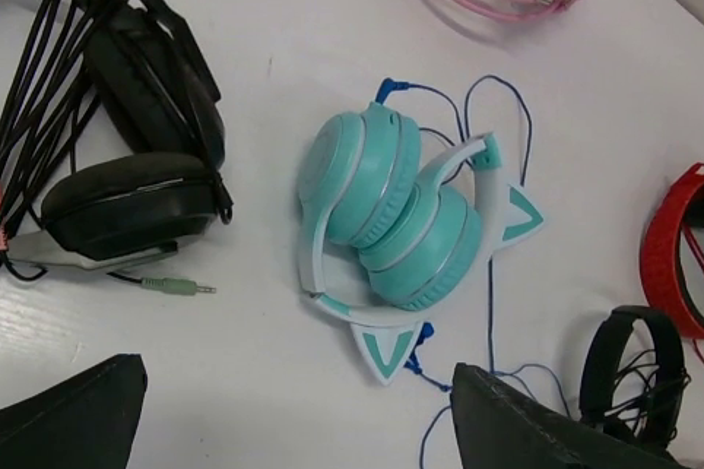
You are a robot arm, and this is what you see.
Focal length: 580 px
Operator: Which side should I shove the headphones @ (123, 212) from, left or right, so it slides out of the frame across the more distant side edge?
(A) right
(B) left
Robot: B
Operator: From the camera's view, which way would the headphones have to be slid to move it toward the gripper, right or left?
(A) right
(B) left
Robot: A
